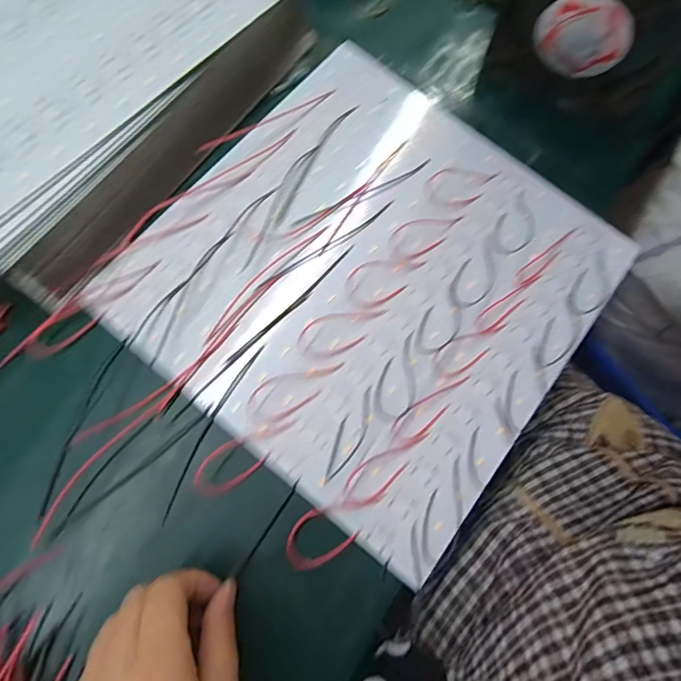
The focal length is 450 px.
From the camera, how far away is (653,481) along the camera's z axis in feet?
1.092

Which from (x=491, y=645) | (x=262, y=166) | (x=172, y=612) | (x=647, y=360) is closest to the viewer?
(x=172, y=612)

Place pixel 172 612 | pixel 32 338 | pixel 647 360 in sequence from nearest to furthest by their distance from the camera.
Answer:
pixel 172 612, pixel 32 338, pixel 647 360

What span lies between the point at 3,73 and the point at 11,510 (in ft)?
0.843

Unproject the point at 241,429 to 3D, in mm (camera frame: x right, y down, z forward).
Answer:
(-59, 53, 286)

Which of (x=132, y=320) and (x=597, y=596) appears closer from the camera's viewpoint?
(x=597, y=596)

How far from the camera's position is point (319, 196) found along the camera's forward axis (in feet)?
1.041

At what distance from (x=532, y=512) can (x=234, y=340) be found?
25.6 cm

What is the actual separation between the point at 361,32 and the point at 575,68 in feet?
0.564

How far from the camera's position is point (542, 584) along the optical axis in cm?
25.4

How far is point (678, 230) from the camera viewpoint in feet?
2.084

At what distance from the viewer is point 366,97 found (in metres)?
0.332

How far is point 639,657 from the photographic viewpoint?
0.649ft

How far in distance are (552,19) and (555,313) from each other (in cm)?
20.1

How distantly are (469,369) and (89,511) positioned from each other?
24.4 centimetres

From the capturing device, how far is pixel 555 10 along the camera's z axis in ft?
0.900

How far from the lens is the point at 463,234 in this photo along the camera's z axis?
0.313 meters

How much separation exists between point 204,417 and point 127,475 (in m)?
0.055

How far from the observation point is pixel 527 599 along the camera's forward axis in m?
0.257

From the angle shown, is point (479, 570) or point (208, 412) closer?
point (208, 412)

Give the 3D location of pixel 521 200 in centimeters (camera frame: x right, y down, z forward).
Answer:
(13.4, -10.4, 31.5)

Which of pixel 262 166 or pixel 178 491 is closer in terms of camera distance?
pixel 178 491

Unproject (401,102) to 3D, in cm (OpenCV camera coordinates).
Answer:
(4.8, -18.6, 33.4)
